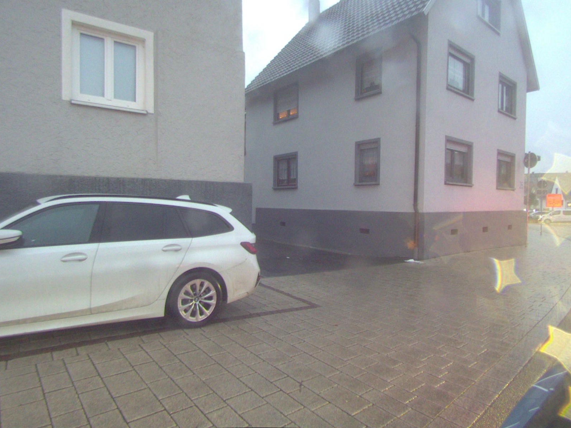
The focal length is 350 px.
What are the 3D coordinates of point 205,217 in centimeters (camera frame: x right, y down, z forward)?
(-95, 4, 413)

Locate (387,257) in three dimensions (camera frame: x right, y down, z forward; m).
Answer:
(2.89, 1.21, 10.44)

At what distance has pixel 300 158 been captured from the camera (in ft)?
46.8

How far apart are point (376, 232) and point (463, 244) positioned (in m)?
2.83

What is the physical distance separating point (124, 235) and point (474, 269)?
26.5 ft

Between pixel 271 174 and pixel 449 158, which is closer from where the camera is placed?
pixel 449 158

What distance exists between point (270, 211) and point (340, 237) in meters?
4.23

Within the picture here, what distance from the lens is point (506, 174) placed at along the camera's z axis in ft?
49.6

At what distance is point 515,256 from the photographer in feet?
37.2

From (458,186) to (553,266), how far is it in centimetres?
317

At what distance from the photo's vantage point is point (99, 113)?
17.4 feet

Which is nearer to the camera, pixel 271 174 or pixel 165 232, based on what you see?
pixel 165 232

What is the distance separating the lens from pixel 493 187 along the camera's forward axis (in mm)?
13326

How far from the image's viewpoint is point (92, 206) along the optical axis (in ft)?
11.7

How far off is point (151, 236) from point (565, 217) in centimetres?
5917

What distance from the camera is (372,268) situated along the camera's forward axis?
8.43 meters

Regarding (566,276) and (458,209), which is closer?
(566,276)

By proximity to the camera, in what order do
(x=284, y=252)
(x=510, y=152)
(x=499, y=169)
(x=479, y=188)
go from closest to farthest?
1. (x=284, y=252)
2. (x=479, y=188)
3. (x=499, y=169)
4. (x=510, y=152)

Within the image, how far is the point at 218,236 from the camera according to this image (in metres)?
4.24

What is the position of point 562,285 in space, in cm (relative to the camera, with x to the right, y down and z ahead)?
(544, 136, 744)

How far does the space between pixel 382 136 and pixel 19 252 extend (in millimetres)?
10247

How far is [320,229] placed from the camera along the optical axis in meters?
13.3

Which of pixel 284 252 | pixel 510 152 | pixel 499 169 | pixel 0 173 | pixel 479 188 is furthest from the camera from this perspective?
pixel 510 152
